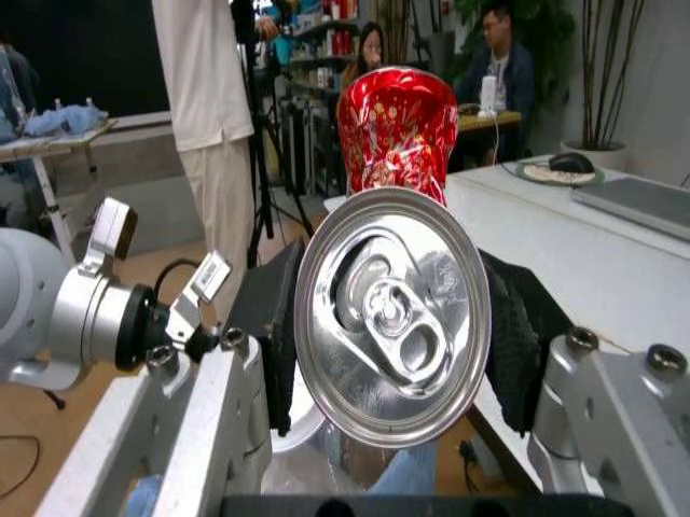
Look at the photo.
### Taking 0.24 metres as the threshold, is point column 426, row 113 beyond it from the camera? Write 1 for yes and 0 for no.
0

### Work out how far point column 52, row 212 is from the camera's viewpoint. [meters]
The depth is 2.30 metres.

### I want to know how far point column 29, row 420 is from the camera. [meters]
Depth: 1.51 metres.

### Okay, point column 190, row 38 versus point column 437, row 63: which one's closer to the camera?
That's point column 190, row 38.

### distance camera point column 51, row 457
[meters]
Depth: 1.36 metres.

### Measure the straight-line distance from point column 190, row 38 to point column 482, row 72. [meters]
~2.01 metres

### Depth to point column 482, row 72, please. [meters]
That's 2.42 metres.

